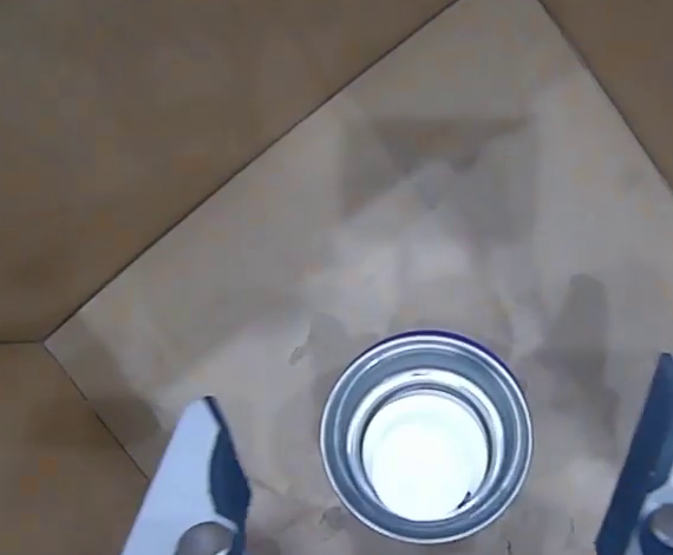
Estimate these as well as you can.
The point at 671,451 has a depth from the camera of 8.1 cm.
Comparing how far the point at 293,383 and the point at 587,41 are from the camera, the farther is the point at 293,383.
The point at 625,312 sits 18.5 cm from the camera.
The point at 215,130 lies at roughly 18.5 cm from the camera.
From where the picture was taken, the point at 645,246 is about 18.4 cm away.
